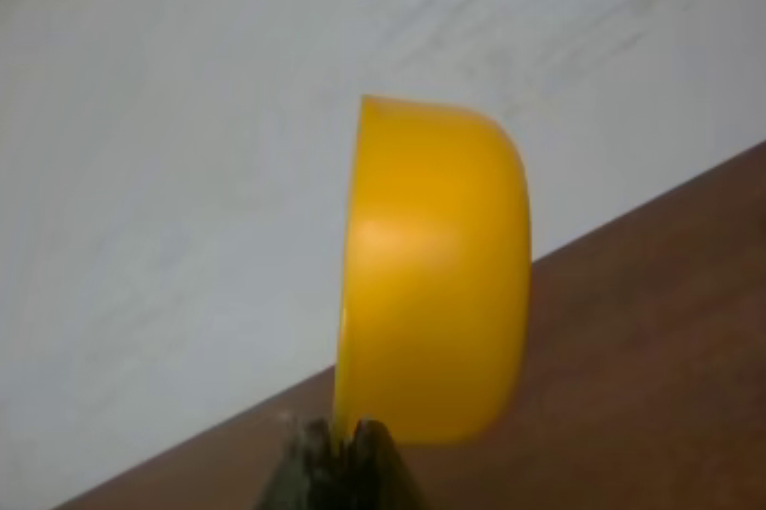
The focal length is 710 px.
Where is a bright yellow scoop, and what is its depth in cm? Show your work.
Position in the image: (436, 272)
Edge pixels: (423, 443), (449, 109)
Apparent size = √((449 - 423)² + (443 - 109)²) = 335 px
True size ≈ 5.4 cm
Depth = focal length × true size / apparent size = 710 × 5.4 / 335 = 11.4 cm
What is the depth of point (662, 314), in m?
0.420
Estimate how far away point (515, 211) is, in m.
0.113
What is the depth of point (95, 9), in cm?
43.6
